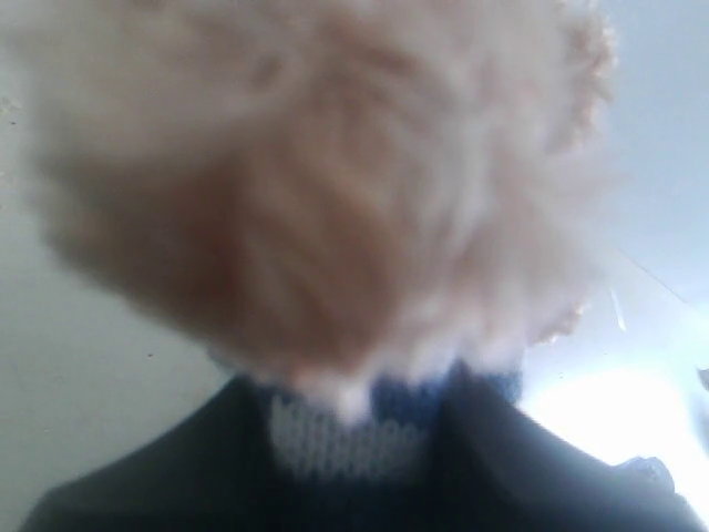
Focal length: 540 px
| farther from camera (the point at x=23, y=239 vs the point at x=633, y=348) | The point at x=633, y=348 |
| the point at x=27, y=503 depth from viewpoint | 9 in |
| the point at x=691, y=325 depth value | 54 in |
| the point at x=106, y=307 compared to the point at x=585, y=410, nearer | The point at x=106, y=307 |
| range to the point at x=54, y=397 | 9 in |
